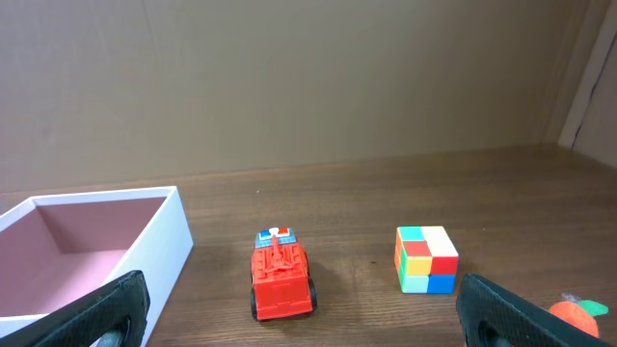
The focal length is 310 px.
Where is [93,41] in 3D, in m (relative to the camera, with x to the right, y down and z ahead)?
(-0.358, -0.220, 0.522)

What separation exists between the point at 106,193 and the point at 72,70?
301 mm

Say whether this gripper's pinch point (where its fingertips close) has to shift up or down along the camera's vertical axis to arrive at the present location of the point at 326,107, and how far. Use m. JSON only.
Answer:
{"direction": "up", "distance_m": 0.157}

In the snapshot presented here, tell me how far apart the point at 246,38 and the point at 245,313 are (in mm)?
430

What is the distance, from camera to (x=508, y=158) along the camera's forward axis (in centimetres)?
60.0

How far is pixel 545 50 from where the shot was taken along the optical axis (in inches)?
22.22

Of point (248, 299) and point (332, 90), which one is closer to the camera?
point (248, 299)

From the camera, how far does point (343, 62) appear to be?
0.555 meters

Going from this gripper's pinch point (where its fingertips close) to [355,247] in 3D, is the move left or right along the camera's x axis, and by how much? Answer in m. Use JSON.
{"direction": "right", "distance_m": 0.063}

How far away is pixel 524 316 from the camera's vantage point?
68 mm

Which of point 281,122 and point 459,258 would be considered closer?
point 459,258

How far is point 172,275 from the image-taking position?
35.3 cm

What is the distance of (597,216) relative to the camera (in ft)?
1.372

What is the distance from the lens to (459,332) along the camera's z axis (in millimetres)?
278

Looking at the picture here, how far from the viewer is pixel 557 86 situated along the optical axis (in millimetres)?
596

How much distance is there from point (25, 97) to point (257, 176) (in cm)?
43.8

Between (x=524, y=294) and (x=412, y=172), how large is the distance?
0.294 metres

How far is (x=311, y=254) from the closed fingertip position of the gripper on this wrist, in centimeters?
30.2

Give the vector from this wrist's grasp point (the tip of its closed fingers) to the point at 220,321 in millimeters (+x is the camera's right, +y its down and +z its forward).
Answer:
(-84, 113, 213)

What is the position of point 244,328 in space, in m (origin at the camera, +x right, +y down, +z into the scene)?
(-0.059, 0.150, 0.299)

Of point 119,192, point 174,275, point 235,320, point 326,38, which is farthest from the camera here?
point 326,38

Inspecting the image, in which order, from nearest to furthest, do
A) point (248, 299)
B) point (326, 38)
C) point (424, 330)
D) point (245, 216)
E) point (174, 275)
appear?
1. point (424, 330)
2. point (248, 299)
3. point (174, 275)
4. point (245, 216)
5. point (326, 38)

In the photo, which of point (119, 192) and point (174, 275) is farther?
point (119, 192)

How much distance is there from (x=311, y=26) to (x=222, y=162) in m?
0.306

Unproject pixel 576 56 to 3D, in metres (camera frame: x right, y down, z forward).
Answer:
(0.501, -0.214, 0.572)

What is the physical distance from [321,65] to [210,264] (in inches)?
14.87

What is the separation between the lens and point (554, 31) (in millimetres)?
550
